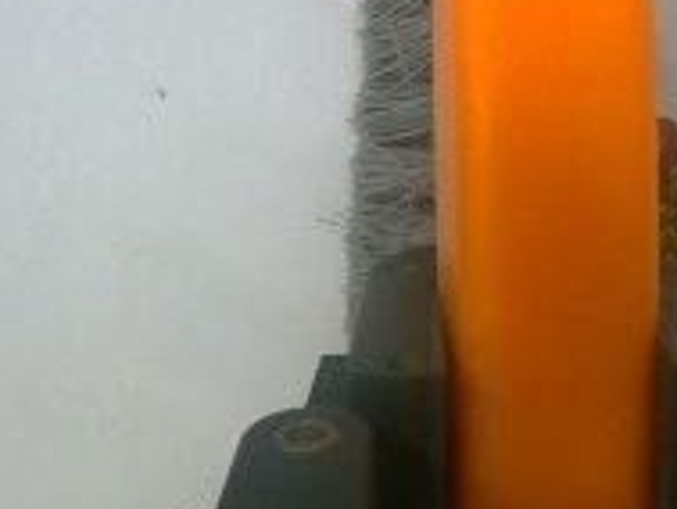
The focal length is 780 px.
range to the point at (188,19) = 17 cm
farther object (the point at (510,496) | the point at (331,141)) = The point at (331,141)
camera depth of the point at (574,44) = 7 cm
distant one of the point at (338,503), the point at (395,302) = The point at (395,302)
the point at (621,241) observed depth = 7 cm
